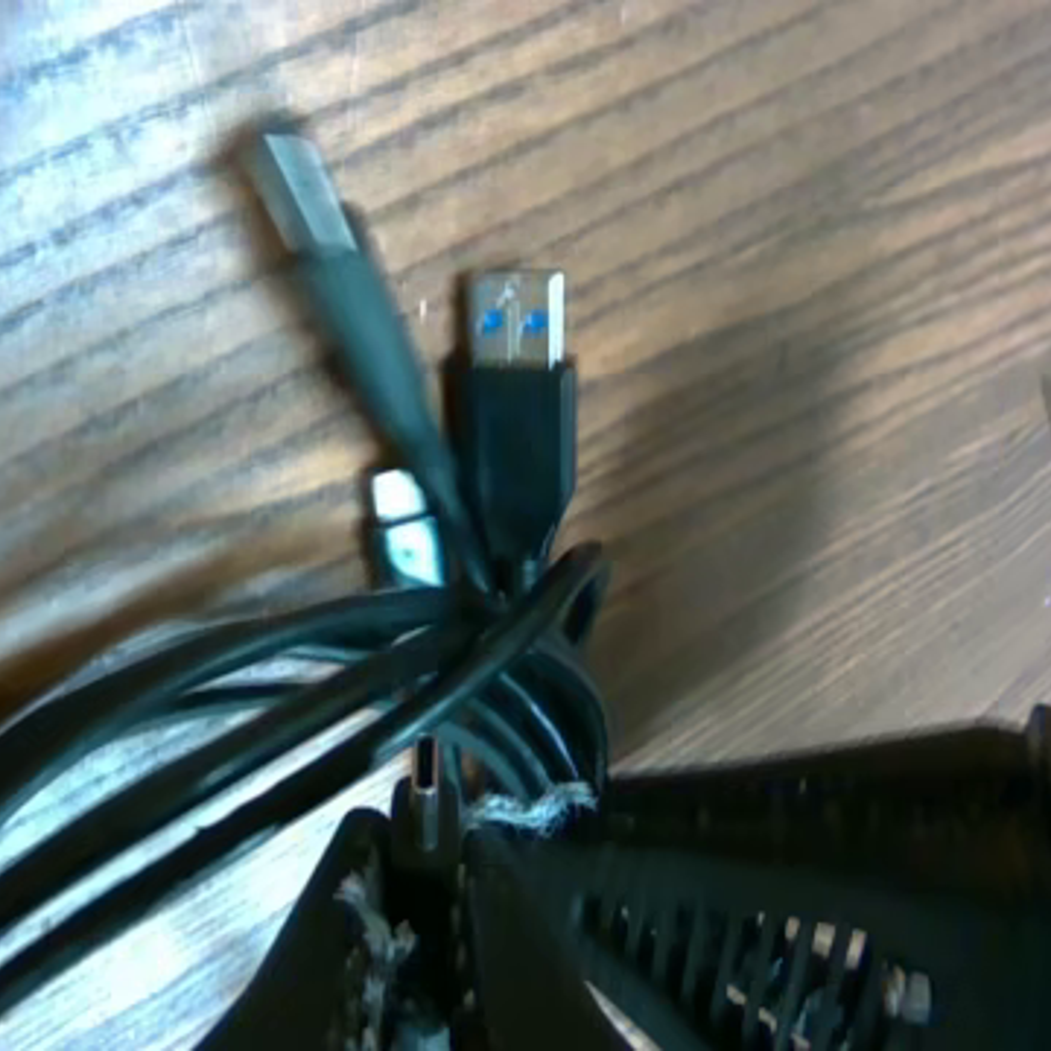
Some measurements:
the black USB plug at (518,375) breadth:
0.7in
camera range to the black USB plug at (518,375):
5.4in
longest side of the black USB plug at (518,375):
1.9in
